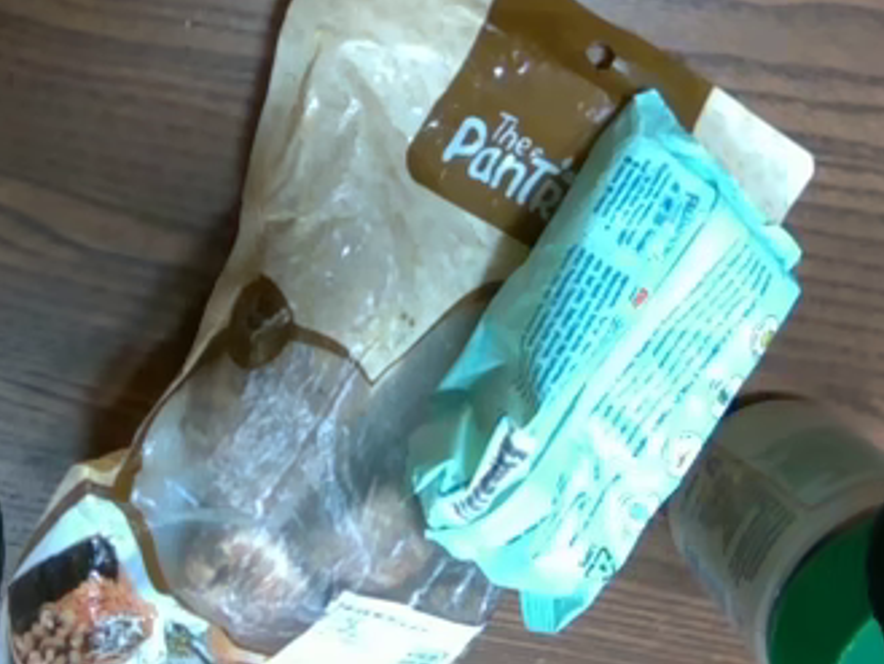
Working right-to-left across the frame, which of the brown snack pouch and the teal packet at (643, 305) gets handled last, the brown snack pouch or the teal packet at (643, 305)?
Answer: The brown snack pouch
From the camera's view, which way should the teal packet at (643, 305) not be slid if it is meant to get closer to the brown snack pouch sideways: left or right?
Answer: Right
